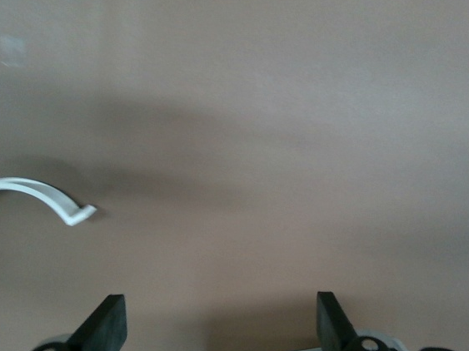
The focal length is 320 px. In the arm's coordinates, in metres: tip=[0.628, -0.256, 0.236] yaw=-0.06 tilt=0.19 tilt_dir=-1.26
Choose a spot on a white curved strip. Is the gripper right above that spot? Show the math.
White curved strip: at (32, 193)
Spot straight below the gripper: (220, 176)
Offset right in the image ≈ -0.214 m
Offset up in the image ≈ -0.006 m
Image right, in the arm's axes = (cos(yaw), sin(yaw)) = (cos(-0.06), sin(-0.06)) = (0.998, -0.060)
Image up, in the arm's axes = (-sin(yaw), cos(yaw)) = (0.060, 0.998)
Move = offset right × image right + offset up × image up = -0.214 × (0.998, -0.060) + (-0.006) × (0.060, 0.998) = (-0.214, 0.007) m
Target = tip + move = (0.628, -0.256) + (-0.214, 0.007) = (0.414, -0.249) m
Length of the move = √((-0.214)² + 0.007²) = 0.214 m
Lined up (within 0.02 m)? 0.214 ≥ 0.02, so no
